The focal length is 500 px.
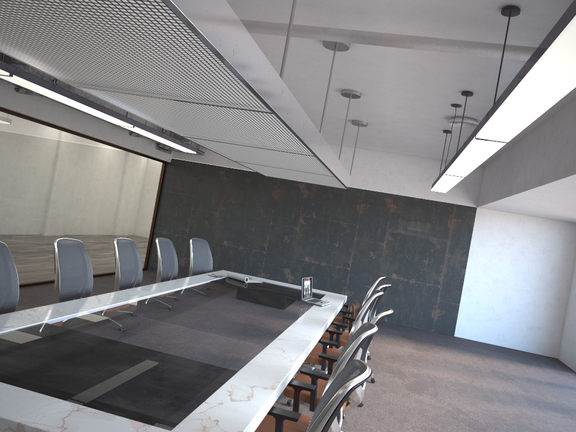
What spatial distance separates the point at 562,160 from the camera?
4911 mm

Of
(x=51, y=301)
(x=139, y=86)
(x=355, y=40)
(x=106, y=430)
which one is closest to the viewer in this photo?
(x=106, y=430)

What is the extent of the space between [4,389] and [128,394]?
0.52 meters

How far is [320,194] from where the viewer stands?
10327 millimetres

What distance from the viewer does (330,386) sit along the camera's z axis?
2.21 m

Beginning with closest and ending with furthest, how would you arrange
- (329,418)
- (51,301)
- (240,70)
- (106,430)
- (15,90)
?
(329,418)
(106,430)
(240,70)
(15,90)
(51,301)

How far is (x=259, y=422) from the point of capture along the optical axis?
248 centimetres

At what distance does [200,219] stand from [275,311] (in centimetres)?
613

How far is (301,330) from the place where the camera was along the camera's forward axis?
4.37 m

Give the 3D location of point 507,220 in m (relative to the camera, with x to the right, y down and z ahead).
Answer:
(4.20, 0.08, 9.57)

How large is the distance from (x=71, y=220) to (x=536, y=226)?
8368mm

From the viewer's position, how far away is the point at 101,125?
836 cm

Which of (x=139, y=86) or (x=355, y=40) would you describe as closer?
(x=139, y=86)

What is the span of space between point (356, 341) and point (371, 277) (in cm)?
743

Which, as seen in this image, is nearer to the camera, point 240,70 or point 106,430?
point 106,430

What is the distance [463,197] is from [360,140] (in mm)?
2380

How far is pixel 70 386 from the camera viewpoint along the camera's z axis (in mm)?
2340

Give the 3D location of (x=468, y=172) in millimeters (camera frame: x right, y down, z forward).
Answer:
(1782, -424, 4916)

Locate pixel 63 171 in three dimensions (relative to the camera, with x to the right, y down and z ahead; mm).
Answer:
(-3517, -693, 7827)

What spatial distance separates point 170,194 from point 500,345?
7432 mm

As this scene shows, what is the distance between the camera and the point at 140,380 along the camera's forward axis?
2.57 m

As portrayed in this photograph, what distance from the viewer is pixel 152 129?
653 cm
